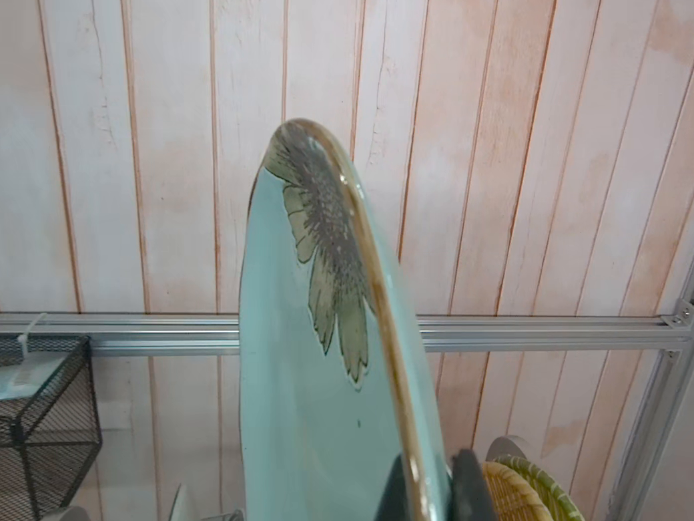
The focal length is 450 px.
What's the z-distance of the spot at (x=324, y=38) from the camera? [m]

The camera is 0.467 metres from the spot at (x=324, y=38).

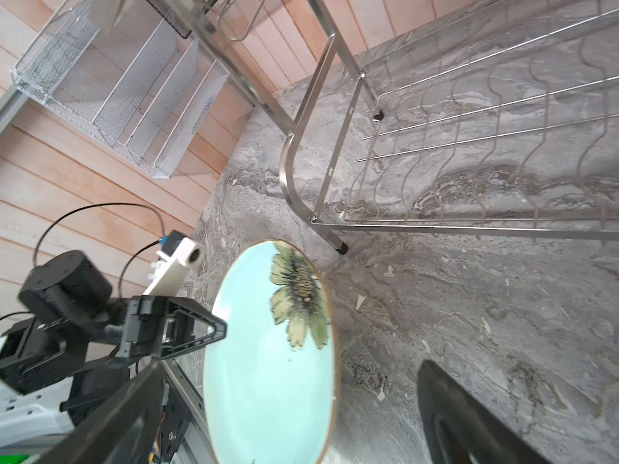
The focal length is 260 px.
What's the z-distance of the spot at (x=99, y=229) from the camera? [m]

The camera is 0.630 metres from the spot at (x=99, y=229).

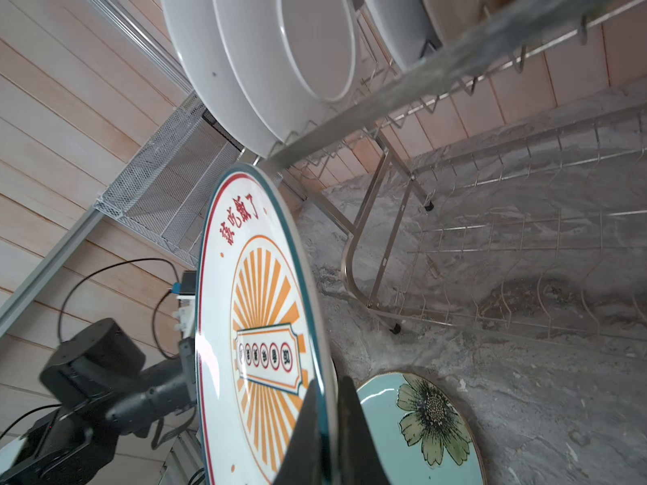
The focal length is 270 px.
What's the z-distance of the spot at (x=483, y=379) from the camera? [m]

The camera is 0.313 metres from the spot at (x=483, y=379).

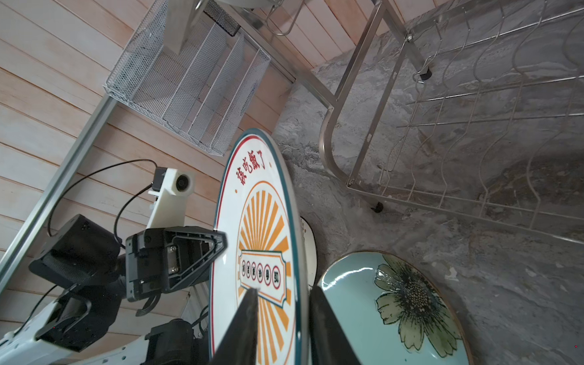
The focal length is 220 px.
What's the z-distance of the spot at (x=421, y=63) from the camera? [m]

The camera is 0.373 metres from the spot at (x=421, y=63).

